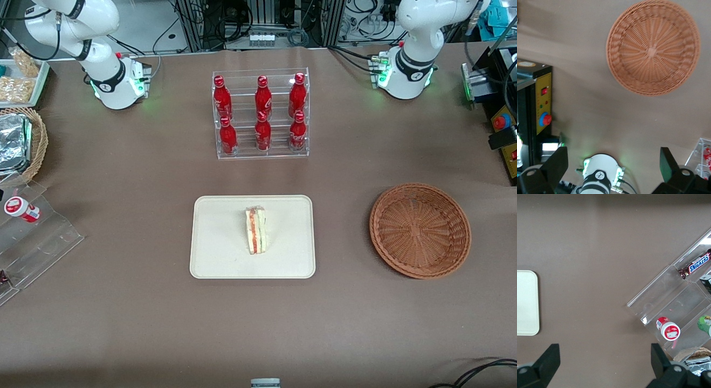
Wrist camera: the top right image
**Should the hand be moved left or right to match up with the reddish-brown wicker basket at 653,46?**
Right

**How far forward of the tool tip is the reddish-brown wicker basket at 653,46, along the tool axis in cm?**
39.8 cm

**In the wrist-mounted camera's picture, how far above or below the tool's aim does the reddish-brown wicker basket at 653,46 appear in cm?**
Up 16.6 cm

